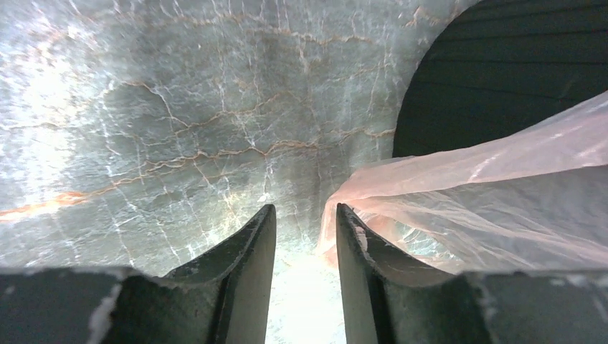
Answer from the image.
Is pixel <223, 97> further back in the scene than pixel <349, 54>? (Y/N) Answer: N.
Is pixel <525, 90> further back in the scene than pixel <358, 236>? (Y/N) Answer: Y.
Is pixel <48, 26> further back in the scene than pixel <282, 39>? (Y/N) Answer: N.
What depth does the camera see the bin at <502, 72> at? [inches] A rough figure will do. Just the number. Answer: 6
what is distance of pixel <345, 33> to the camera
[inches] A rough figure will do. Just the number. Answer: 6
